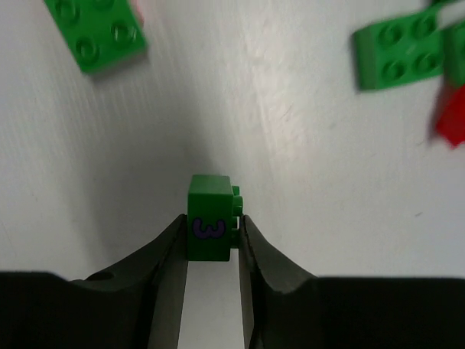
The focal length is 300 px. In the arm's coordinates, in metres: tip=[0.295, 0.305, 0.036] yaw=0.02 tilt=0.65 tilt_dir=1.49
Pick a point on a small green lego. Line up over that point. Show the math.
Small green lego: at (209, 217)
Where the gripper would land: (214, 221)
Error right in the image ~ -0.002 m
Error up in the image ~ 0.009 m
Image right, in the arm's axes = (cos(yaw), sin(yaw)) = (cos(0.02), sin(0.02)) = (1.000, 0.020)
Image up, in the arm's axes = (-sin(yaw), cos(yaw)) = (-0.020, 1.000)
Move = error right * image right + error up * image up = -0.002 * (1.000, 0.020) + 0.009 * (-0.020, 1.000) = (-0.002, 0.009) m
Target = tip + move = (0.295, 0.305) + (-0.002, 0.009) = (0.293, 0.314) m
Distance to move = sqrt((-0.002)**2 + 0.009**2) = 0.009 m
Lined up to begin with (within 0.02 m)? 0.009 < 0.02, so yes
